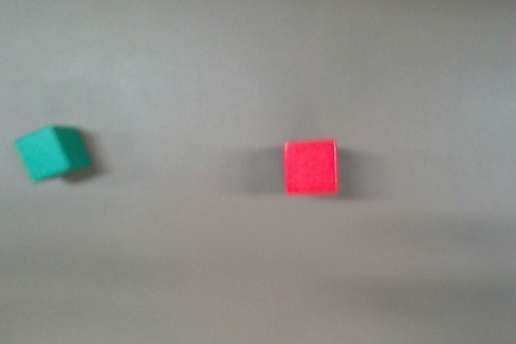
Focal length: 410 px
true width of the block @ (54,151) - 0.06 m
the block @ (54,151) depth estimate - 0.44 m
